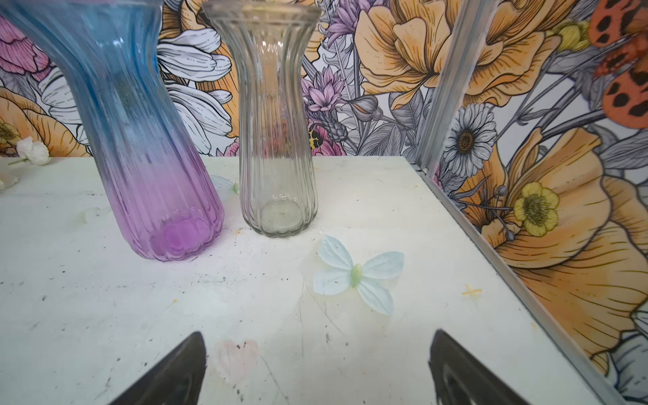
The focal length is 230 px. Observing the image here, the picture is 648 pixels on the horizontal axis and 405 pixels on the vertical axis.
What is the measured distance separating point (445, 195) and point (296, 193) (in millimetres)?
356

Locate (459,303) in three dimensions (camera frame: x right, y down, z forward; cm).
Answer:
(14.8, 8.6, 23.5)

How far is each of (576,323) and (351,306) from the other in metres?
0.262

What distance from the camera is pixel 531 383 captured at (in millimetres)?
184

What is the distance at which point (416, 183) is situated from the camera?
0.410m

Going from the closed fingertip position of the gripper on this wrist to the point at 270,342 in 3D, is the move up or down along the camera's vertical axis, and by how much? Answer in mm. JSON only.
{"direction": "down", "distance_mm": 55}

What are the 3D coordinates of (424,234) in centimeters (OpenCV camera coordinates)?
(14.7, 2.6, 31.1)

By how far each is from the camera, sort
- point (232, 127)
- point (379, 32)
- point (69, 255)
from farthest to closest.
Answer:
point (232, 127) > point (379, 32) > point (69, 255)

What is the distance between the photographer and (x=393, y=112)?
465 mm

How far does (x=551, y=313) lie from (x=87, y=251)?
1.865 feet

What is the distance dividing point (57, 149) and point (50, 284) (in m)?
0.381

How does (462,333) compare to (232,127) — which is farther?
(232,127)

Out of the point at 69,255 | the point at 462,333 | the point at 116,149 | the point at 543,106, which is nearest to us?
the point at 116,149

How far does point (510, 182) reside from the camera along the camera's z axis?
33.1 centimetres

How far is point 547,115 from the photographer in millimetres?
280

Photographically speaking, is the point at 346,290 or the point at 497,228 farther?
the point at 497,228

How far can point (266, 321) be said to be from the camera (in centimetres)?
21.4

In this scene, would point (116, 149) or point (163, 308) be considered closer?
point (116, 149)

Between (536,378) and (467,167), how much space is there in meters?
0.318

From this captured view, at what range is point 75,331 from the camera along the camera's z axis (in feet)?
0.660

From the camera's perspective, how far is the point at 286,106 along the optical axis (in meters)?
0.217

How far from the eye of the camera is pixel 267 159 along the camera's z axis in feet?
0.800

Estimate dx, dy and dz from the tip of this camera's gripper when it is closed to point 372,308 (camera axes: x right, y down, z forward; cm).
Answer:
(5.6, 3.8, 13.4)

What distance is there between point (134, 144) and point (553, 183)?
0.452 meters

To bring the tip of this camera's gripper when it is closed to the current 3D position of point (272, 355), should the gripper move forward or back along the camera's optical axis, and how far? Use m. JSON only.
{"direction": "forward", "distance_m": 0.098}

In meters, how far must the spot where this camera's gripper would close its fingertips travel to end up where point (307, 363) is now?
0.116

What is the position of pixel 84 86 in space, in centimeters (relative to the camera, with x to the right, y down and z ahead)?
(-17.4, -9.0, 16.9)
